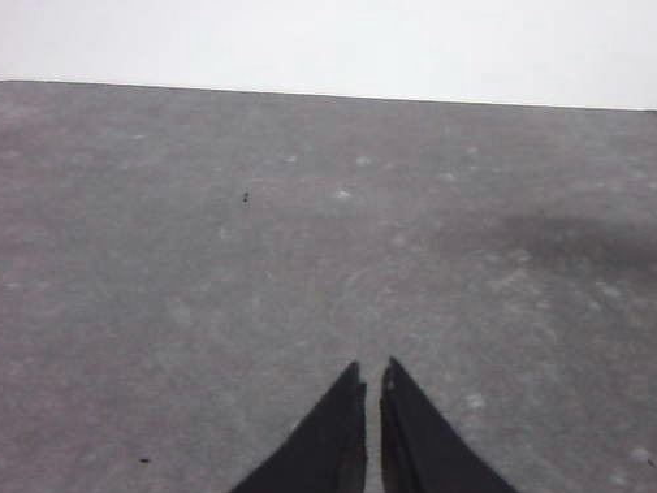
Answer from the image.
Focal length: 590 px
### Check whether the distance from the camera to pixel column 129, row 346 exceeds 20 centimeters. Reply YES or NO.
YES

### Which is nearer in depth, pixel column 561, row 168 or pixel column 37, row 380?
Pixel column 37, row 380

### Going by depth from the camera, is pixel column 210, row 189 the nearer one relative to pixel column 582, row 48? Reply YES or NO.
YES

### At what distance from the camera does pixel column 547, row 16 appear?
~64.6 centimeters

